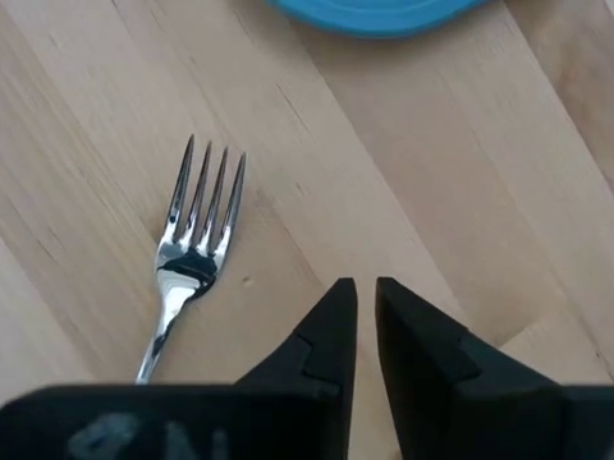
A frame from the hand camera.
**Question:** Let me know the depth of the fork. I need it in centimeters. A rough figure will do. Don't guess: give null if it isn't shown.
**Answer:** It's 16 cm away.

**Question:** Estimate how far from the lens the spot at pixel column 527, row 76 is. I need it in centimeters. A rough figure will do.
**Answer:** Its depth is about 18 cm.

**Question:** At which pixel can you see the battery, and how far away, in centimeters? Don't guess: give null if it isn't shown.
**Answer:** null

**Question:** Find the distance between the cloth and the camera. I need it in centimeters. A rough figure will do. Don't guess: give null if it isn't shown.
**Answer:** null

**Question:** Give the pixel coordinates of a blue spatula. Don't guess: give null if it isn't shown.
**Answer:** null

